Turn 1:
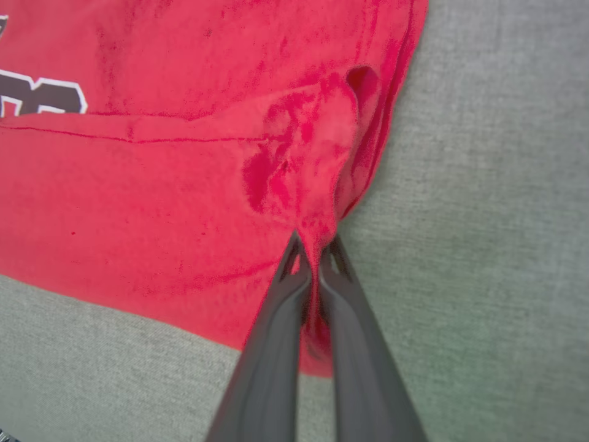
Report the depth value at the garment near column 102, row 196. 0.137 m
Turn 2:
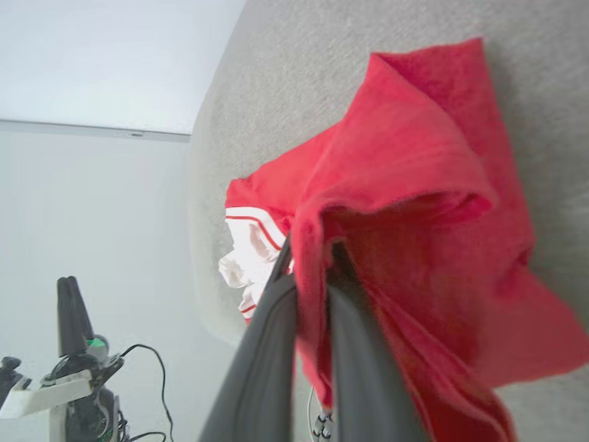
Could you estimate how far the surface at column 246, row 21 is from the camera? 0.371 m
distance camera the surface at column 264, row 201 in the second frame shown 0.306 m
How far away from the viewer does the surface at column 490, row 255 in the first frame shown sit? 0.096 m
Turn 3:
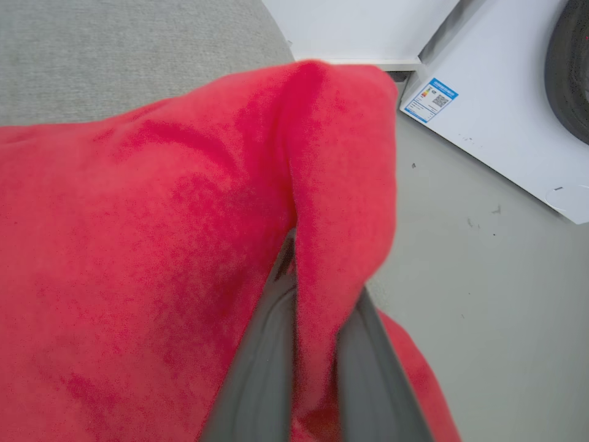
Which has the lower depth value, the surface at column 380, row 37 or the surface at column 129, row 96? the surface at column 129, row 96
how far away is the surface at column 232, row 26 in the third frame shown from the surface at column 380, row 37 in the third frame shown 0.532 m
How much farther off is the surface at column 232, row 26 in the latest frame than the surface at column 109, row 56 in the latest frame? 0.061 m
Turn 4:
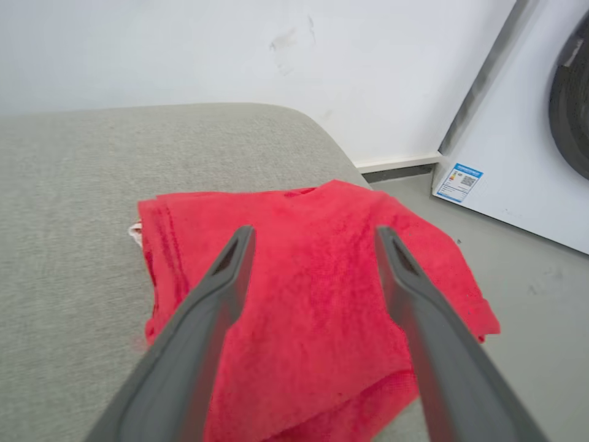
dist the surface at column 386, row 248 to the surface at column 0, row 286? 0.211 m
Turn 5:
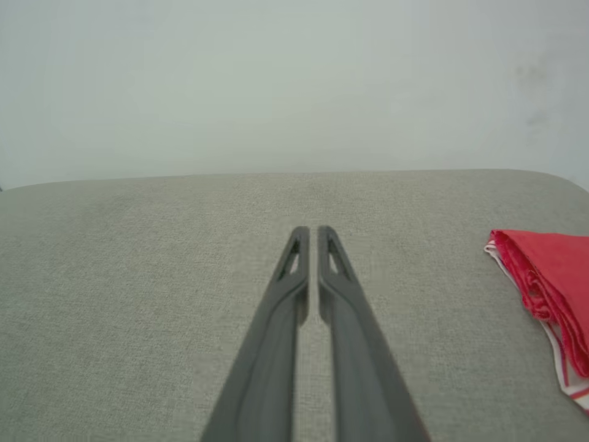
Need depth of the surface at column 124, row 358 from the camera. 0.254 m
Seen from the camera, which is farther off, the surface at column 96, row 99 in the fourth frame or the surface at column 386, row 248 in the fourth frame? the surface at column 96, row 99 in the fourth frame
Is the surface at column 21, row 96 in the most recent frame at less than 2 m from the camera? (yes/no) yes
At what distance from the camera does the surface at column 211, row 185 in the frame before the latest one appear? 0.257 m
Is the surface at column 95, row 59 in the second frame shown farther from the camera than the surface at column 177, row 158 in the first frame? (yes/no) yes
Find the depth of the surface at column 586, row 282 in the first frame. 0.089 m
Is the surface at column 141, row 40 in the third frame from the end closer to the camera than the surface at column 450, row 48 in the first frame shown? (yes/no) no
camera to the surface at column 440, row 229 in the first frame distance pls 0.100 m
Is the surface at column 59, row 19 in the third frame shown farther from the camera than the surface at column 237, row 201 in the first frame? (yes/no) yes
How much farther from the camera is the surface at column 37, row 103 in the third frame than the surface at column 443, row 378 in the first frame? 0.055 m
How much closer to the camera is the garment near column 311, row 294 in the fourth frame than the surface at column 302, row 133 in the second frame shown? 0.086 m
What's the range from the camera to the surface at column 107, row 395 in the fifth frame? 0.234 m
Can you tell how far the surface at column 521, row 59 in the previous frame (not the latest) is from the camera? 0.558 m
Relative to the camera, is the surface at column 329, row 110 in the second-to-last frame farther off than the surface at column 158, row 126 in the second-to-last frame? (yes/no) yes
